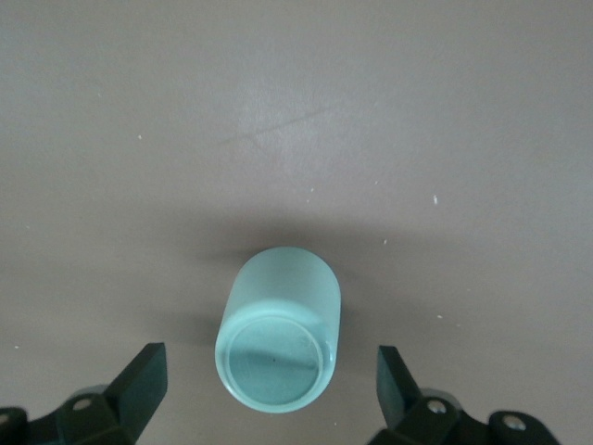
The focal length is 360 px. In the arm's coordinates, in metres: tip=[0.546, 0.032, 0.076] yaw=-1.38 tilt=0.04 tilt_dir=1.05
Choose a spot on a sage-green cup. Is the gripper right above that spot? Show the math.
Sage-green cup: pixel (278, 338)
Spot straight below the gripper: (275, 354)
Gap right in the picture: about 0.002 m
Gap up in the picture: about 0.009 m
Picture right, in the arm's axes = (cos(yaw), sin(yaw)) = (cos(-1.38), sin(-1.38)) = (0.190, -0.982)
Picture up, in the arm's axes = (-sin(yaw), cos(yaw)) = (0.982, 0.190)
Move = gap right * picture right + gap up * picture up = 0.002 * (0.190, -0.982) + 0.009 * (0.982, 0.190) = (0.009, 0.000) m
Goal = tip + move = (0.546, 0.032) + (0.009, 0.000) = (0.555, 0.032) m
Length of the move = sqrt(0.009^2 + 0.000^2) = 0.009 m
Lined up (within 0.02 m)? 0.009 < 0.02, so yes
